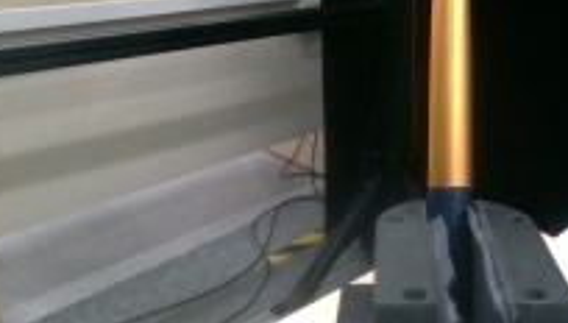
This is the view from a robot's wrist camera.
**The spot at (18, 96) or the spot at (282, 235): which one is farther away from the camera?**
spot at (282, 235)

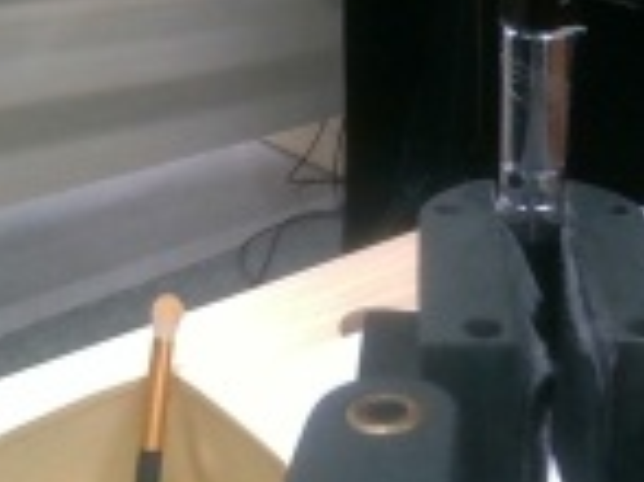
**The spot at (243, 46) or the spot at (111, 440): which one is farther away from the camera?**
spot at (243, 46)

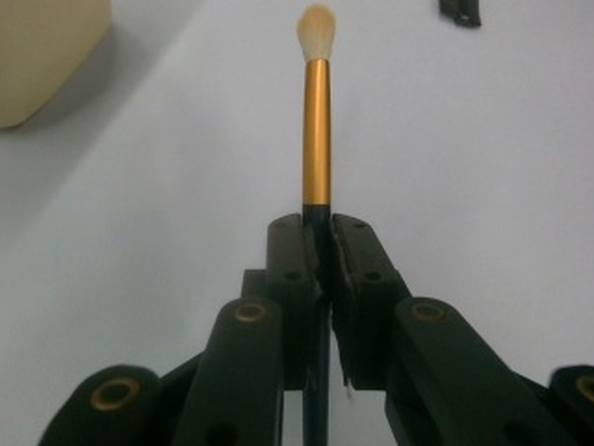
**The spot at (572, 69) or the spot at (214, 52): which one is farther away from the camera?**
spot at (572, 69)

